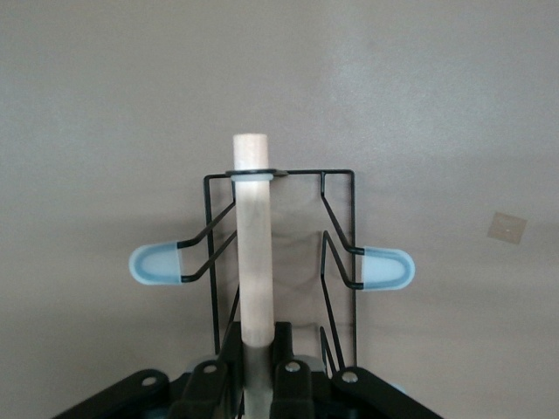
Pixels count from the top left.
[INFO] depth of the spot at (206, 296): 324 millimetres.
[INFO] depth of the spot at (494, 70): 288 millimetres.
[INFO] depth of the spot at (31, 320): 335 millimetres.
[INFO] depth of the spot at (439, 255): 308 millimetres.
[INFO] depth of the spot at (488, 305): 311 millimetres.
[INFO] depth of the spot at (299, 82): 298 millimetres.
